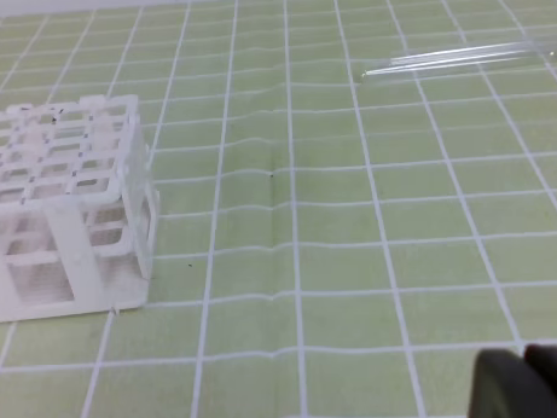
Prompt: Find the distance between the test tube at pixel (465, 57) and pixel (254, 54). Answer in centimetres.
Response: 16.9 centimetres

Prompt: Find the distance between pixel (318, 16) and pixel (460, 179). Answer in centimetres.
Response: 30.2 centimetres

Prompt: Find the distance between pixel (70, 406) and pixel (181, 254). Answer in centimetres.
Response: 11.3 centimetres

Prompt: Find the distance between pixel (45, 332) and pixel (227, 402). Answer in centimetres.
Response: 10.3 centimetres

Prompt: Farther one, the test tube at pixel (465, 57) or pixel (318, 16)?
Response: pixel (318, 16)

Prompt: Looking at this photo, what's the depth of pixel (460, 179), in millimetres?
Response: 442 millimetres

